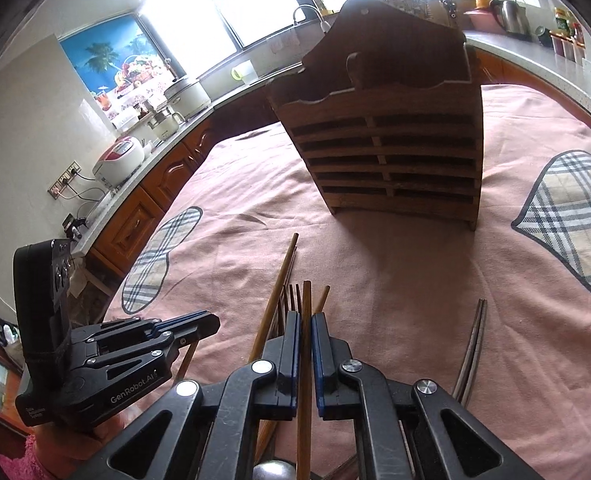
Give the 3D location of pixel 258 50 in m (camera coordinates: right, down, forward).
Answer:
(-0.288, -1.427, 1.419)

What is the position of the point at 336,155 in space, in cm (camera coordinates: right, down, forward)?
(3.2, -6.6, 18.3)

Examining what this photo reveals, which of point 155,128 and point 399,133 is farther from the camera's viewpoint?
point 155,128

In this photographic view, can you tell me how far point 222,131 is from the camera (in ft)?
4.652

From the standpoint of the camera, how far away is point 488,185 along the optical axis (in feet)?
0.571

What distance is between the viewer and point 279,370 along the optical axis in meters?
0.074

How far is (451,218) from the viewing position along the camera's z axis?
17.2cm

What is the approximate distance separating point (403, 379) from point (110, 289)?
1.249 metres

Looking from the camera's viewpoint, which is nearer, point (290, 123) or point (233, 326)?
point (290, 123)

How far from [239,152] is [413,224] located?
41.8 centimetres

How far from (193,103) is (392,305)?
175.9 cm

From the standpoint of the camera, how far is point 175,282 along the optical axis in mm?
280

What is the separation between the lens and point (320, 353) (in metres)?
0.083

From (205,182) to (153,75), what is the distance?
2.089 m

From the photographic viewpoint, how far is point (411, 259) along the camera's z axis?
0.548ft

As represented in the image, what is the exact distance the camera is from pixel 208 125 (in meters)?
1.322

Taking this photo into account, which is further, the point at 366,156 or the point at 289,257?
the point at 289,257

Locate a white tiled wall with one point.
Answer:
(30, 117)
